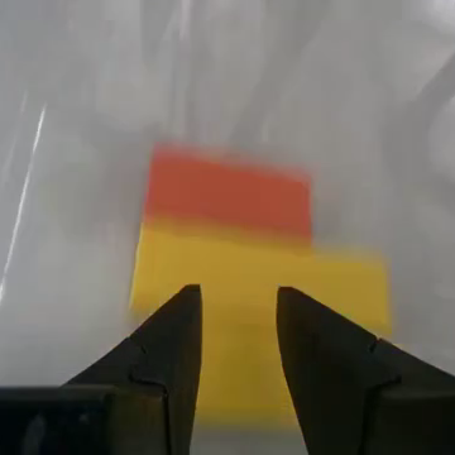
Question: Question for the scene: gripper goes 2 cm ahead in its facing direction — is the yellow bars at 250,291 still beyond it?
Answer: yes

